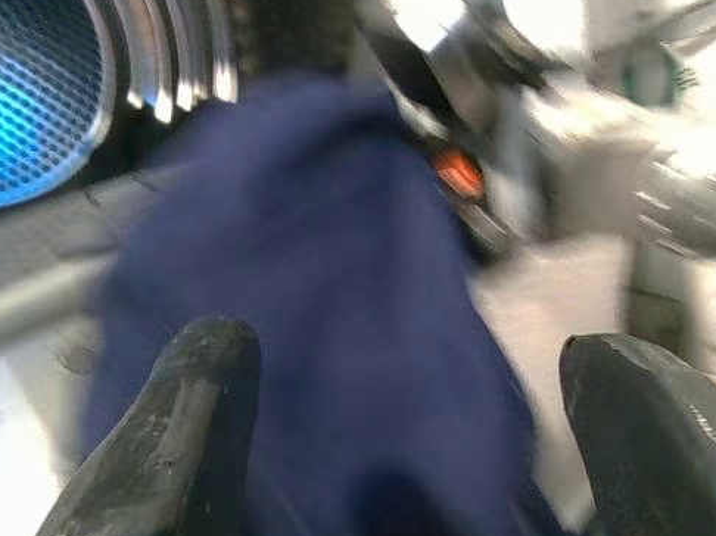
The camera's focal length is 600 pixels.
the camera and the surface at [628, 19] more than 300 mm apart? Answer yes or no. yes
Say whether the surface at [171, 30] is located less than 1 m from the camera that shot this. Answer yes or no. yes
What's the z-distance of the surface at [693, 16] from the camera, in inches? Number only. 15.0
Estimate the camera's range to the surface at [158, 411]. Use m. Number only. 0.068
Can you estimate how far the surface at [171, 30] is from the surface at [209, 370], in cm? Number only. 70.7
